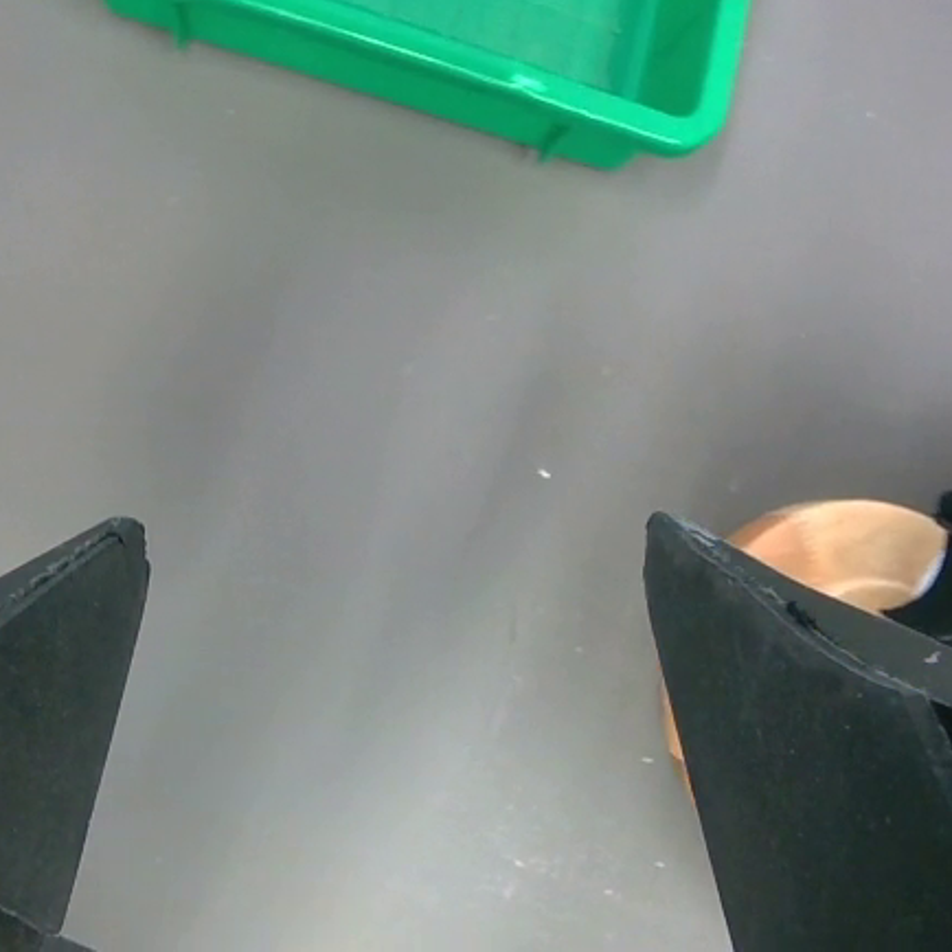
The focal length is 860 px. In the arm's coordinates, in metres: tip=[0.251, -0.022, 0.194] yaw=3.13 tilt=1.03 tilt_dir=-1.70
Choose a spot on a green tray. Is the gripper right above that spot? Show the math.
Green tray: pixel (573, 29)
Where the gripper would land: (307, 545)
Gap right in the image: about 0.111 m
Gap up in the image: about 0.216 m
Image right, in the arm's axes = (cos(yaw), sin(yaw)) = (cos(3.13), sin(3.13)) = (-1.000, 0.012)
Image up, in the arm's axes = (-sin(yaw), cos(yaw)) = (-0.012, -1.000)
Move = gap right * image right + gap up * image up = 0.111 * (-1.000, 0.012) + 0.216 * (-0.012, -1.000) = (-0.114, -0.215) m
Goal = tip + move = (0.251, -0.022) + (-0.114, -0.215) = (0.137, -0.237) m
Distance to move = sqrt((-0.114)^2 + (-0.215)^2) = 0.243 m
Lined up (within 0.02 m)? 0.243 >= 0.02, so no
